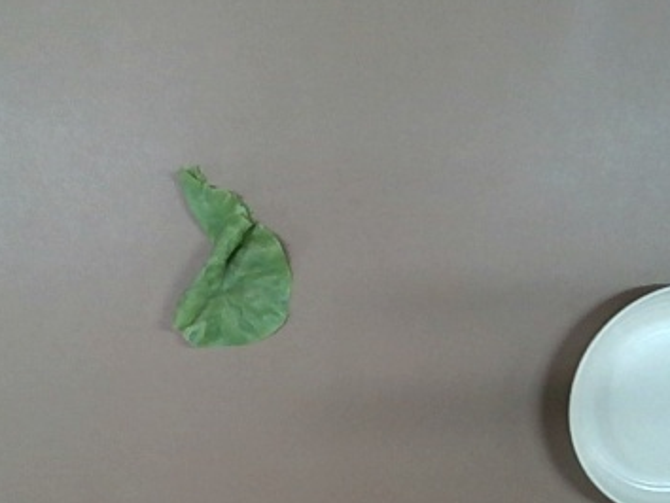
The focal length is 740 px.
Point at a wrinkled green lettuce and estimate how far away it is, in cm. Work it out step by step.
Pixel: (237, 301)
Endpoints: (229, 344), (237, 195)
Span in the image = sqrt((237 - 229)**2 + (344 - 195)**2) = 149 px
Physical span ~ 11.9 cm
Depth = focal length * physical span / span in the image = 740 * 11.9 / 149 = 59.1 cm
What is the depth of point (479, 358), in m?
0.60
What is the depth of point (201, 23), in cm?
55.7
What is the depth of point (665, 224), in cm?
58.8
